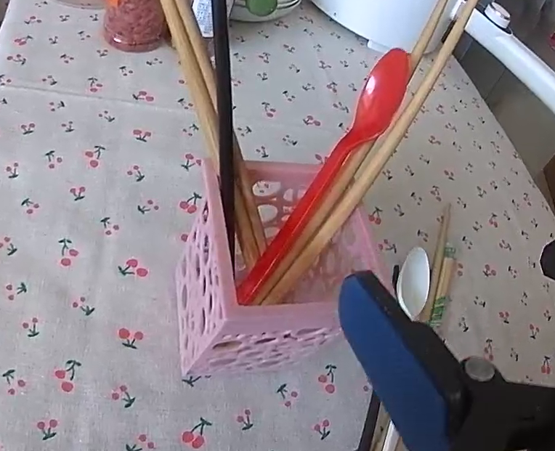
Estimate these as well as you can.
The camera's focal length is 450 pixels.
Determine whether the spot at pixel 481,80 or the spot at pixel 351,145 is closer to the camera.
spot at pixel 351,145

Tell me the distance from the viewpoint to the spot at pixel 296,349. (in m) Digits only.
0.223

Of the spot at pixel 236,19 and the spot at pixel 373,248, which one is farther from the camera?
spot at pixel 236,19

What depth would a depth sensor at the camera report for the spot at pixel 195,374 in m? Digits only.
0.234

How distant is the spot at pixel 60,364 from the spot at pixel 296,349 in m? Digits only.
0.121

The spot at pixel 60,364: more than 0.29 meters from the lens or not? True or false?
False

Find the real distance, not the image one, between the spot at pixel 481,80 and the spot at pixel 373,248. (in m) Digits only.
0.850

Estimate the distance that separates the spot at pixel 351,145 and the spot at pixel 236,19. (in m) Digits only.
0.305

